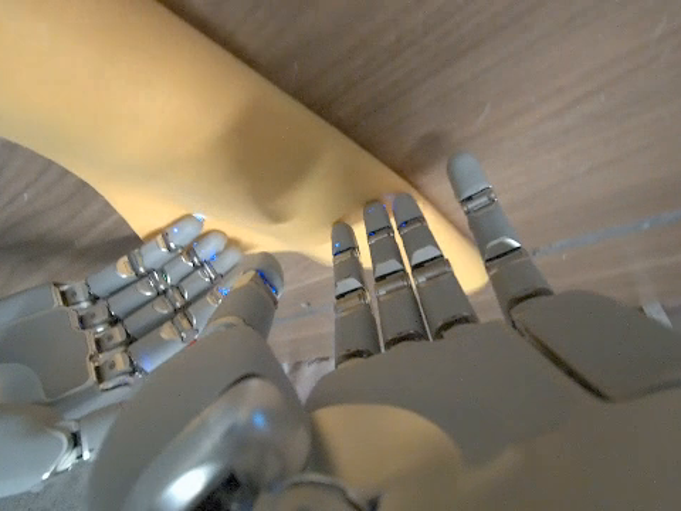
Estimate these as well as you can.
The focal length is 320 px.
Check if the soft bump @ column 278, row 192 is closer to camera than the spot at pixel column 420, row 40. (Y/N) N
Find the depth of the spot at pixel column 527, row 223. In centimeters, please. Approximately 24.3 centimeters
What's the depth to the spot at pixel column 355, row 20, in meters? Approximately 0.125 meters
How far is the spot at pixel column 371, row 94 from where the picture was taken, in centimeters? Approximately 15.0 centimeters
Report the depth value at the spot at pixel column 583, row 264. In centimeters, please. Approximately 30.3 centimeters
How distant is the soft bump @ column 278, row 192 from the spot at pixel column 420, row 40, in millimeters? Approximately 88 millimeters
